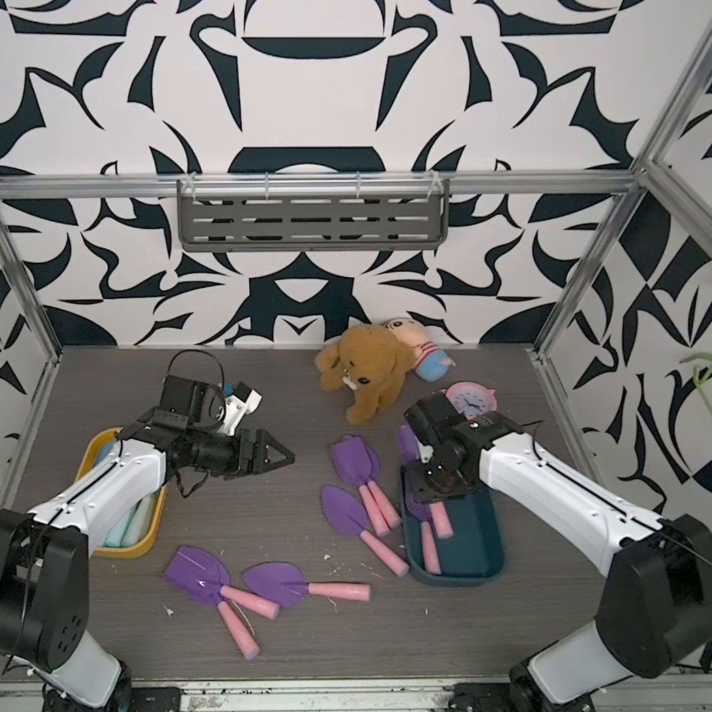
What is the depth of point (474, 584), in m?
0.880
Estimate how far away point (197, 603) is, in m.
0.861
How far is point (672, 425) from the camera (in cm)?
88.2
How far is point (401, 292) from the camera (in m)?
1.171
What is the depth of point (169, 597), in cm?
86.7
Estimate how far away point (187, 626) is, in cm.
85.1
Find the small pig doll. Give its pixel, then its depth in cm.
(433, 363), 111.9 cm
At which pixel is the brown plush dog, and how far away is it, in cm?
(371, 363), 97.0 cm
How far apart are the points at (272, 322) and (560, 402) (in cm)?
69.4
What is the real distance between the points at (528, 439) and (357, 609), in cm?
42.6
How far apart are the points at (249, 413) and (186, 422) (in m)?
0.139
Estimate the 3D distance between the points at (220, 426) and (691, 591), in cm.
54.3
